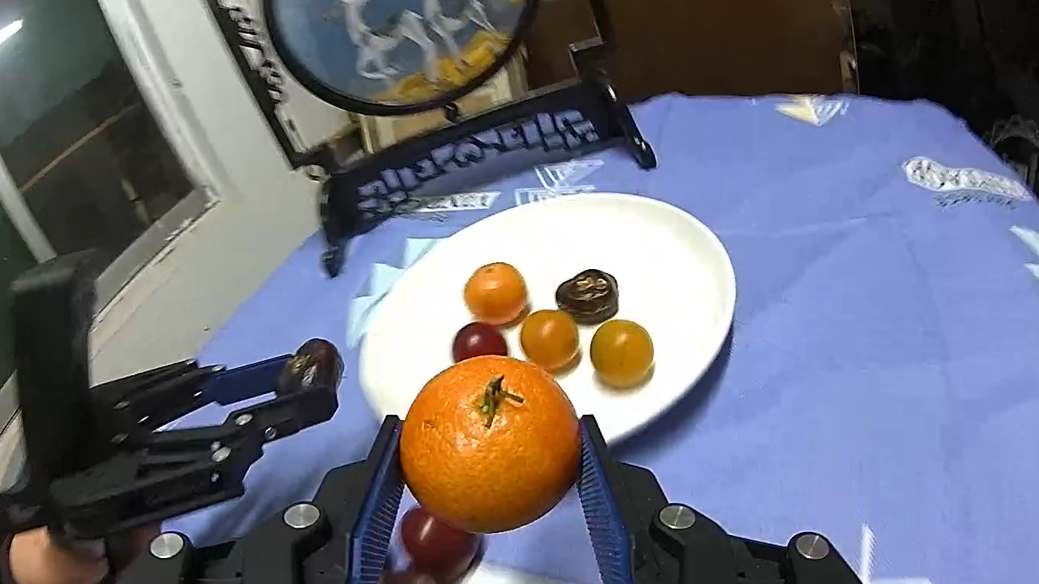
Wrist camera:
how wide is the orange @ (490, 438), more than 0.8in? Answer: yes
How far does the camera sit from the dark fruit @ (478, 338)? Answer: About 11.4in from the camera.
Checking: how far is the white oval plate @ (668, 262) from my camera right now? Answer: 12.6in from the camera.
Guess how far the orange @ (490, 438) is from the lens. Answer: 3.9in or so.
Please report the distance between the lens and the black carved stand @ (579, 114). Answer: It's 20.1in away.
